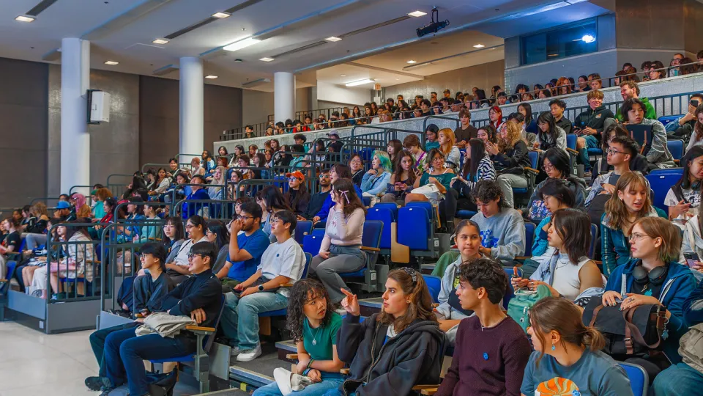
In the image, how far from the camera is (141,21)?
526 inches

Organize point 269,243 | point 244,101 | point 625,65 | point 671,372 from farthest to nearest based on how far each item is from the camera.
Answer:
point 244,101, point 625,65, point 269,243, point 671,372

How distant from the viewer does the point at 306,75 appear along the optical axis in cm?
1978

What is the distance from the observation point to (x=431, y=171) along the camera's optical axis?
6.68 meters

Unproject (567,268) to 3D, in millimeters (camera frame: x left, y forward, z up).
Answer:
(-1125, 3250, -367)

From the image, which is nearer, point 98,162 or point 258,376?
point 258,376

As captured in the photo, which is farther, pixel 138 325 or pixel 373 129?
pixel 373 129

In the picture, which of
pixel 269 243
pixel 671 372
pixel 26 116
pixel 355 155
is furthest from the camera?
pixel 26 116

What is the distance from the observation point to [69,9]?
1236 centimetres

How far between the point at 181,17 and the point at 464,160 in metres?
8.60

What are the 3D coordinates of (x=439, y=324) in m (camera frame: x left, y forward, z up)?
(-0.44, 3.18, -0.64)

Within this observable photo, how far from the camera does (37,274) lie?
768 cm

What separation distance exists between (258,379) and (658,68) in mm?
9287

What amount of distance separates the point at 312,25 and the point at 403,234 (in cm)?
925

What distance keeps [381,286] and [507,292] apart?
235 centimetres

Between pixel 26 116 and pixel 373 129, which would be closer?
pixel 373 129

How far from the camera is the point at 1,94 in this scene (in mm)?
16188

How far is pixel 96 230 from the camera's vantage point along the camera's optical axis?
27.3 feet

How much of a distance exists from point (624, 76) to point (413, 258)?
24.1 feet

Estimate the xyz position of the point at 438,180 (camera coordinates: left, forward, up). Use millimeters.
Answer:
(-899, 6480, 178)

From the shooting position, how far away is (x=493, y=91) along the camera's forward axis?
1380 centimetres

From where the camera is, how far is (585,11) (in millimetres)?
13273

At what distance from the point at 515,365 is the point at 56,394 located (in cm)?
375
